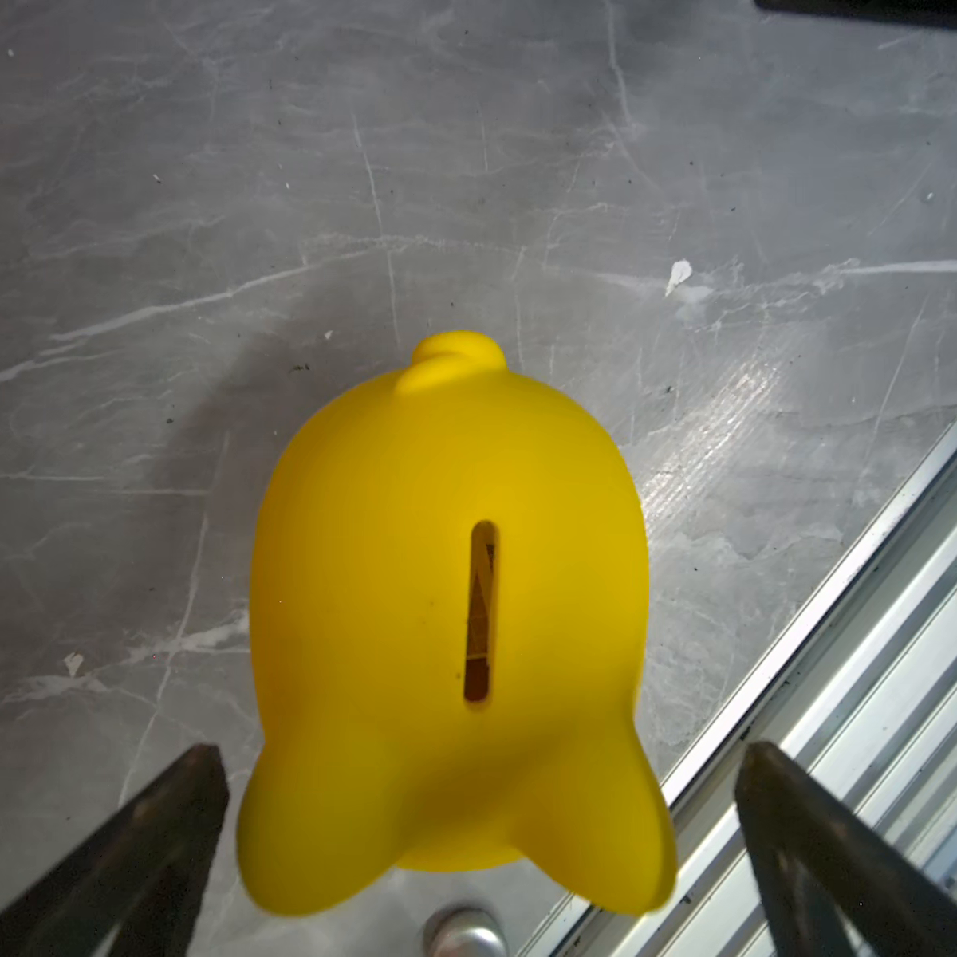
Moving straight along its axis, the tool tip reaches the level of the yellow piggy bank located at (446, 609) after 13 millimeters.
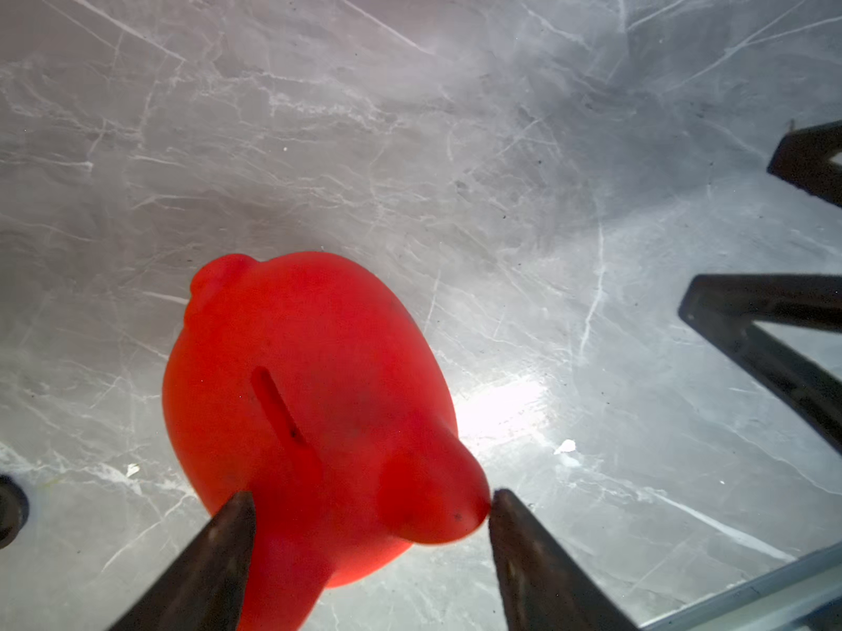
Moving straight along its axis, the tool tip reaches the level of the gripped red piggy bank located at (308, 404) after 14 millimeters.
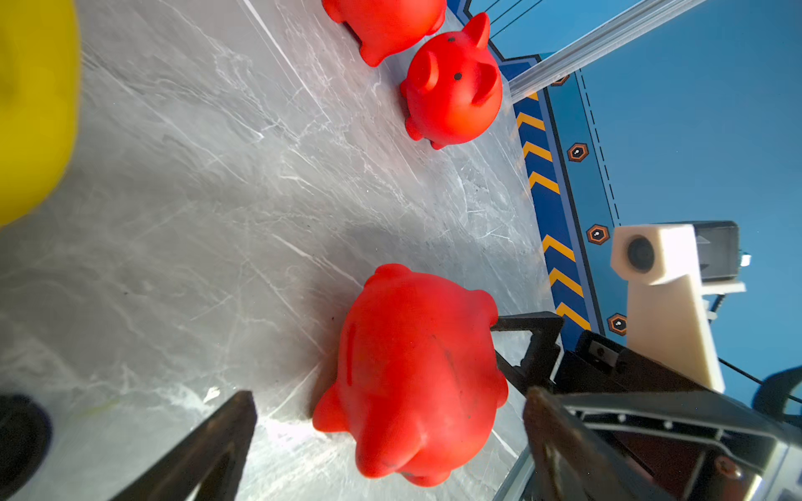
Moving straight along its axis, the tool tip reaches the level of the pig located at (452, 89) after 248 millimeters.
